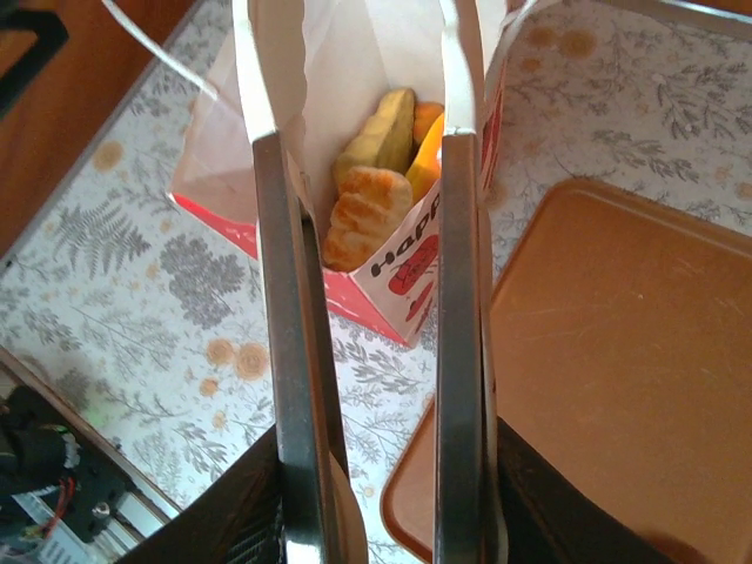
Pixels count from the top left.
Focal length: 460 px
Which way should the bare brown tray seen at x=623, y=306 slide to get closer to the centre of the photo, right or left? left
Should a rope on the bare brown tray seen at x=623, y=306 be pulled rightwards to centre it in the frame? no
